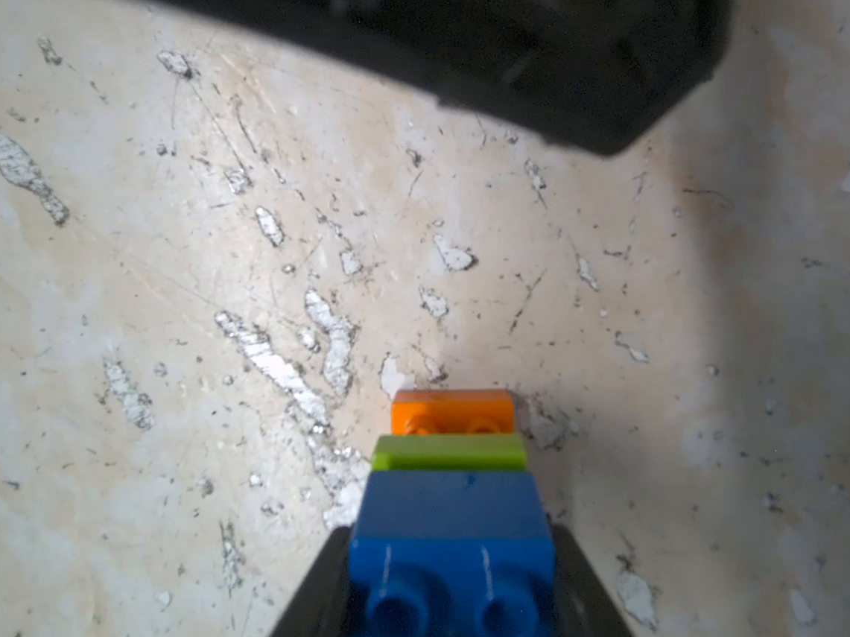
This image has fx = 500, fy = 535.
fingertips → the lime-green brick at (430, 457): 1.7 centimeters
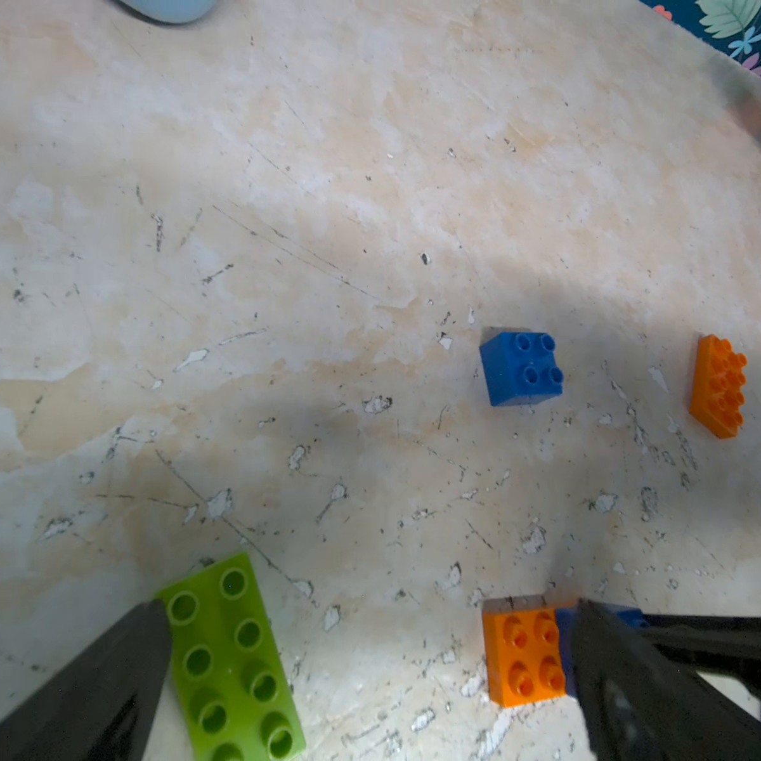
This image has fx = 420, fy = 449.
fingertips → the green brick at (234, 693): 7.5 centimeters
